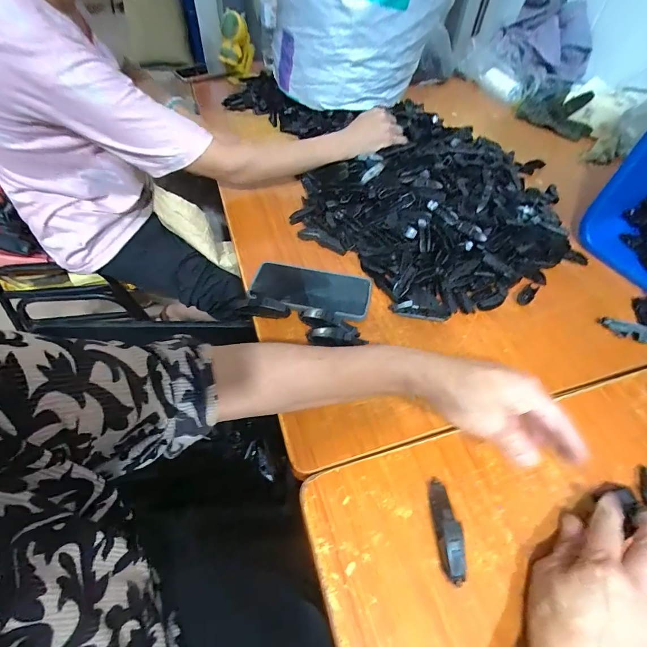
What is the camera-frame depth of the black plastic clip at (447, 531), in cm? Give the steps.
Edge pixels: (436, 478), (457, 585)
True size across the view ≈ 9.7 cm
Size in the image = √((457 − 436)² + (585 − 478)²) = 109 px
Focal length ≈ 350 px
Depth = focal length × true size / size in the image = 350 × 9.7 / 109 = 31.1 cm
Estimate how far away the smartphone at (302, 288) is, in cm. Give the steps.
Edge pixels: (252, 282), (369, 300)
True size across the view ≈ 16.3 cm
Size in the image = √((369 − 252)² + (300 − 282)²) = 118 px
Depth = focal length × true size / size in the image = 350 × 16.3 / 118 = 48.3 cm
